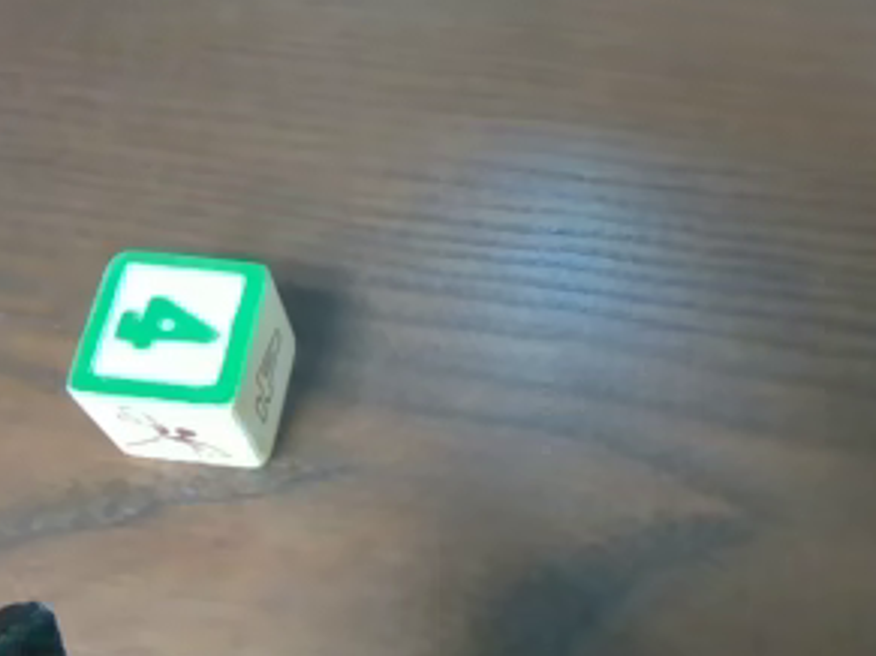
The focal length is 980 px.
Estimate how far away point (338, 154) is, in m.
0.229
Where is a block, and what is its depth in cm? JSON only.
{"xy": [185, 359], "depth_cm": 17.0}
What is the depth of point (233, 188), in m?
0.223
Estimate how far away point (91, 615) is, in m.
0.178
